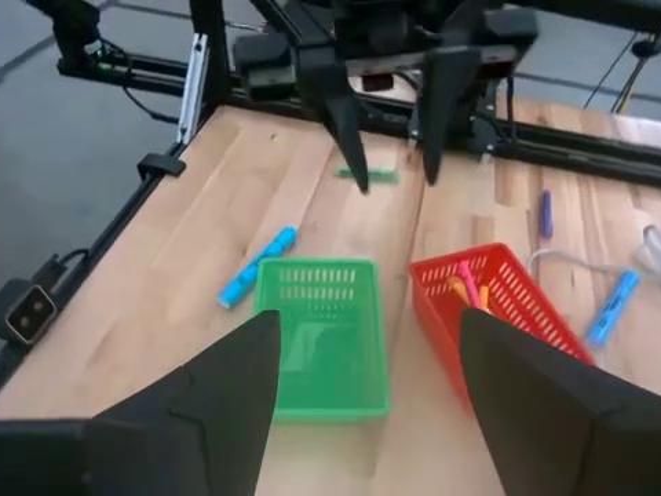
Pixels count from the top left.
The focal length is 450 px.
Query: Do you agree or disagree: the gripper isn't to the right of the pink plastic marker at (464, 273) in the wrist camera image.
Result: agree
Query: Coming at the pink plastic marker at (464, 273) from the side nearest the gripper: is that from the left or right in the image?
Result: left
